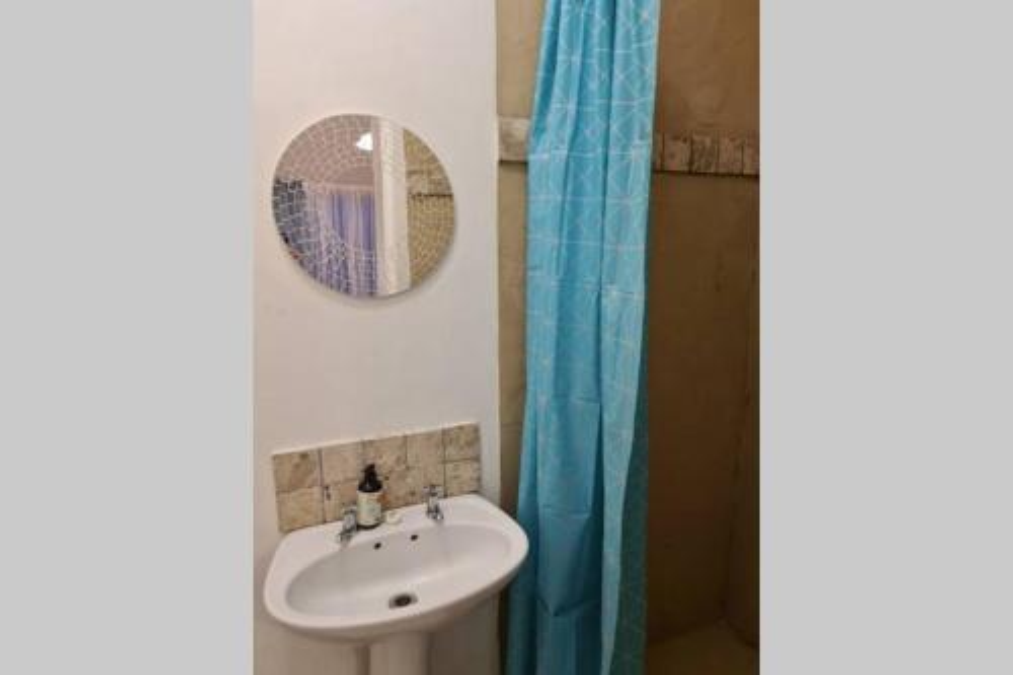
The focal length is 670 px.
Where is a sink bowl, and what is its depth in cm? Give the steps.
Pixel: (394, 576)
Edge pixels: (266, 605), (525, 546)
Size in the image = sqrt((525 - 266)^2 + (605 - 546)^2) = 266 px
Real size ≈ 53.9 cm
Depth = focal length * real size / size in the image = 670 * 53.9 / 266 = 135.8 cm
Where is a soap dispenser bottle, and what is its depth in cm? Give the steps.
Pixel: (369, 499)
Edge pixels: (369, 528), (371, 465)
Size in the image = sqrt((371 - 369)^2 + (528 - 465)^2) = 63 px
Real size ≈ 13.1 cm
Depth = focal length * real size / size in the image = 670 * 13.1 / 63 = 139.3 cm
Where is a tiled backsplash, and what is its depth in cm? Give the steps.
Pixel: (396, 469)
Edge pixels: (276, 491), (479, 451)
Size in the image = sqrt((479 - 276)^2 + (491 - 451)^2) = 207 px
Real size ≈ 44.2 cm
Depth = focal length * real size / size in the image = 670 * 44.2 / 207 = 143.1 cm
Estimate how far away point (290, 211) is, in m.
1.313
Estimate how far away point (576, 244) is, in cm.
140.5
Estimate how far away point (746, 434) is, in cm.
200.7
